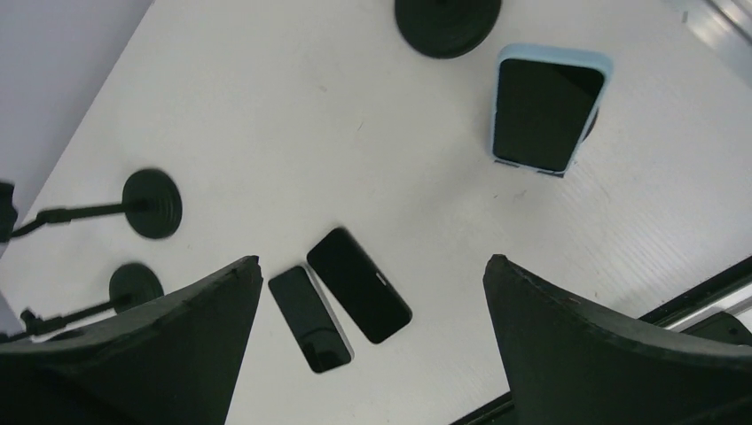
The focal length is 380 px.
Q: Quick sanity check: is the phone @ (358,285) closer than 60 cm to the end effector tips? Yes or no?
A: Yes.
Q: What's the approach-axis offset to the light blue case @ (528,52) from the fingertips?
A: About 16.4 cm.
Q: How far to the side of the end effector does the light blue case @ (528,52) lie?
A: Right 10.8 cm.
